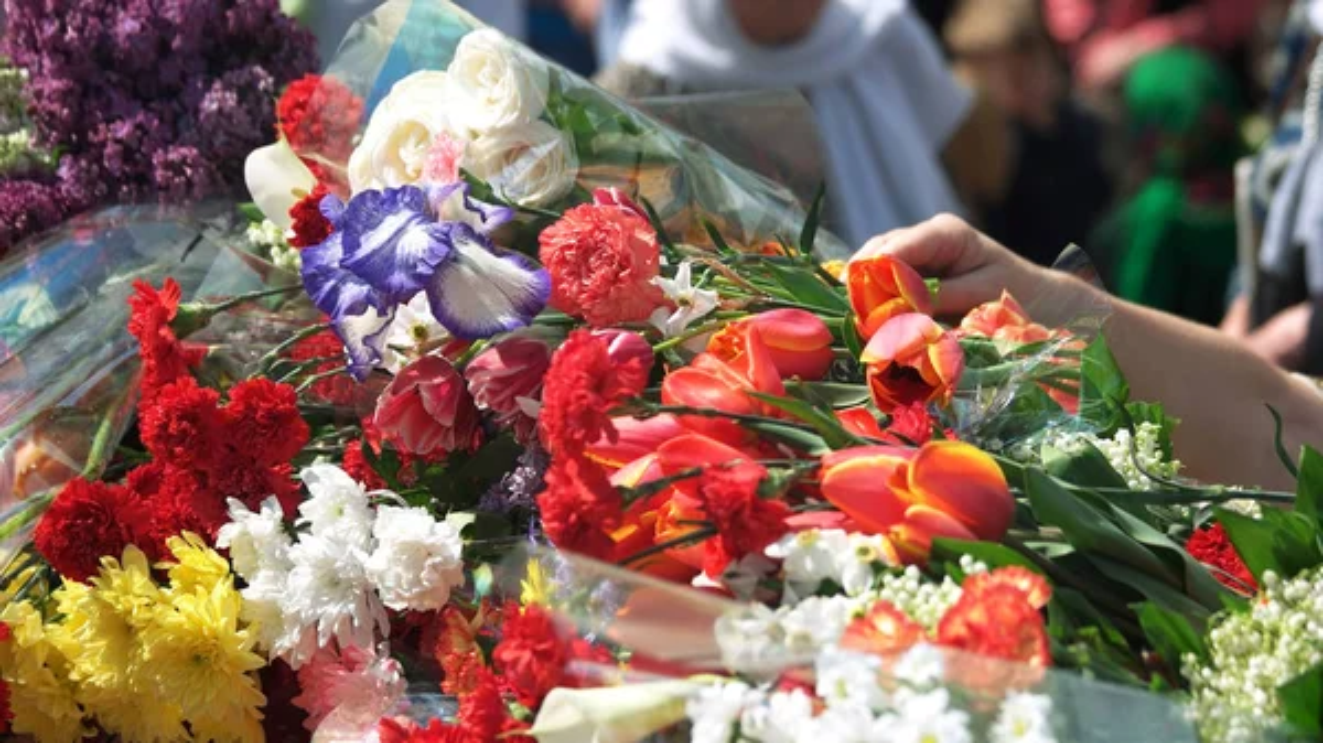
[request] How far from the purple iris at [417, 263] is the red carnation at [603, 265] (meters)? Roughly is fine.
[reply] 0.1 m.
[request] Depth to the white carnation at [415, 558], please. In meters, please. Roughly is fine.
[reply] 1.3 m.
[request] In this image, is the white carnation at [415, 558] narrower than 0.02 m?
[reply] No.
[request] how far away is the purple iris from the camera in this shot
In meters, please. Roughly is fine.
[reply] 1.3 m.
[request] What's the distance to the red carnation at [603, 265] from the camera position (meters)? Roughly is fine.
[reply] 1.3 m.
